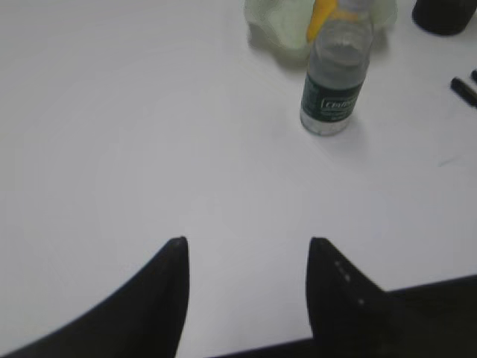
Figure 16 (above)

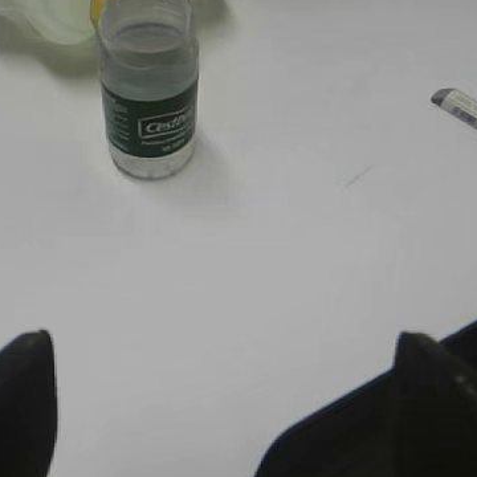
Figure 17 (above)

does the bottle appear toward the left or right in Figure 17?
Left
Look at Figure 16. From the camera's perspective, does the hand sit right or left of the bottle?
Left
